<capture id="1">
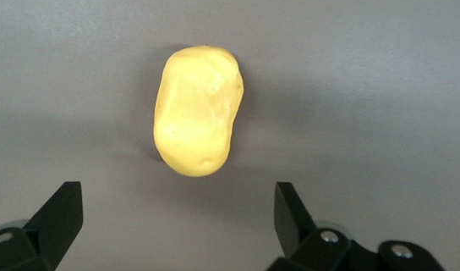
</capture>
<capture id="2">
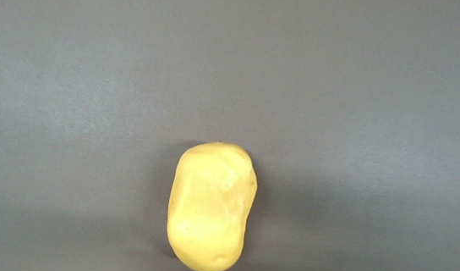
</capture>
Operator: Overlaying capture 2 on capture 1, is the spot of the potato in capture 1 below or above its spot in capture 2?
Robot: Above
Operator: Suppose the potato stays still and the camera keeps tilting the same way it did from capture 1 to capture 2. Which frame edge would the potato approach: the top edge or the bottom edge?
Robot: The bottom edge
